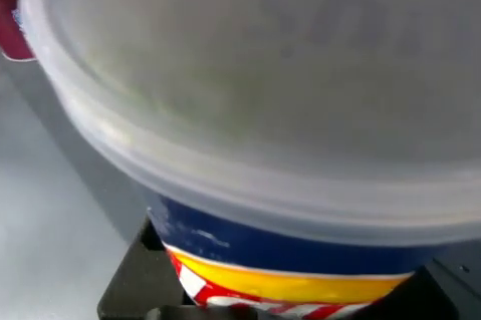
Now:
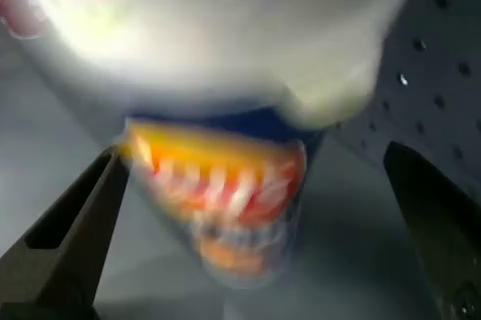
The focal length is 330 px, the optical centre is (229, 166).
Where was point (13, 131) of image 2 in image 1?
out of view
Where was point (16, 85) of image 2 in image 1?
[4, 110]
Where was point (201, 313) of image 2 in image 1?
out of view
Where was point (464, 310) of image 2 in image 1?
on the gripper
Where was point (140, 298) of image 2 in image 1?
out of view
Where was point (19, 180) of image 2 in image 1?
out of view
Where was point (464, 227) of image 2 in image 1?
on the gripper
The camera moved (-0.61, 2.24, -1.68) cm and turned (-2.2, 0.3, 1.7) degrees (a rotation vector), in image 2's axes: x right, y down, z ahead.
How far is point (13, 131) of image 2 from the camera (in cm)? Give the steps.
Same point in image 1: out of view, so can't triangulate
Estimated depth ≈ 30.7 cm
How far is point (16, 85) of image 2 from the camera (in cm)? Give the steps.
Same point in image 1: (4, 110)
Lens distortion: small
Corrected for the turn = (4, 110) rotated by (2.2, -0.3, -1.7) degrees = (-2, 103)
Disparity in x = -2 - 16 = -18 px
Pixels from centre = -2 - 229 = -231 px
Depth = (focal length · move right - pixels from centre · move ahead) / disparity = (330 · (-0.61) - (-231) · (-1.68)) / (-18) = (-201.3 - 388.08) / (-18) = -589.38 / (-18) = 32.7 cm
